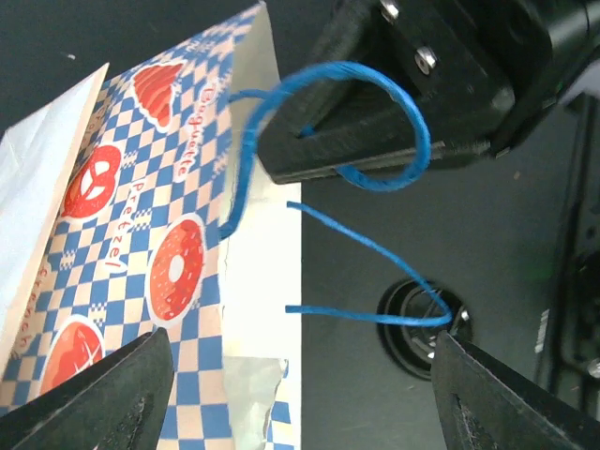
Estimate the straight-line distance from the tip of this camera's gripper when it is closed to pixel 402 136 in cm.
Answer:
6.9

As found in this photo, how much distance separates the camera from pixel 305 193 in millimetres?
366

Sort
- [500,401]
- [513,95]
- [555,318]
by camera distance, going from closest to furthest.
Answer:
[500,401] < [513,95] < [555,318]

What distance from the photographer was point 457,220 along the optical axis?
1.265ft

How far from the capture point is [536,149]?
1.494ft

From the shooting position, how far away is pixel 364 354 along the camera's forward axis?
307mm

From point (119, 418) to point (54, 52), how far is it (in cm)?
45.5

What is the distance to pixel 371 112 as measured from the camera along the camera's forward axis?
0.384ft

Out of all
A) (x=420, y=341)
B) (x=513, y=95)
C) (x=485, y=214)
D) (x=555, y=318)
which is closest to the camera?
(x=513, y=95)

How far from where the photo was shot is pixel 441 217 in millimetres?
383

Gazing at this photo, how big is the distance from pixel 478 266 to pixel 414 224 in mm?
75

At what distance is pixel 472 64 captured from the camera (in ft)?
0.328

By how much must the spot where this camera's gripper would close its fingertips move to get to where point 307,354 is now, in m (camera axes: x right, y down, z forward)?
(0.004, 0.071, 0.203)

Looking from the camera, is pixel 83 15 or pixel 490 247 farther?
pixel 83 15

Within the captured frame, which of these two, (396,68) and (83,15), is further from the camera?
(83,15)

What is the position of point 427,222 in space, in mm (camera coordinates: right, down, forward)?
(131, -5, 378)

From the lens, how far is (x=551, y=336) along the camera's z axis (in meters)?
0.343

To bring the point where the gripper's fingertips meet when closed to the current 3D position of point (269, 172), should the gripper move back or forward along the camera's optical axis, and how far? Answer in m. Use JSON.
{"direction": "forward", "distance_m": 0.032}

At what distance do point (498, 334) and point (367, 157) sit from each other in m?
0.298

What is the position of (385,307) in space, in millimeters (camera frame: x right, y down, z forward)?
(75, 71, 326)

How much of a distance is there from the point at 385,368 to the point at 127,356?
270 millimetres

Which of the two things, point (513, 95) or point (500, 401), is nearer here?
point (500, 401)

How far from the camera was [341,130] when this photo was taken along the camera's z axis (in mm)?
117

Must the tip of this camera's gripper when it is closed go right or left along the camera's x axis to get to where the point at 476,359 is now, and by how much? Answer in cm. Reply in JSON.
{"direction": "right", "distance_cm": 3.6}

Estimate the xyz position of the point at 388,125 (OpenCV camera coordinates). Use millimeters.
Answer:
(26, -31, 111)

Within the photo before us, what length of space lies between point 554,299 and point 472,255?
9.0 centimetres

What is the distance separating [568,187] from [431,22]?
17.03 inches
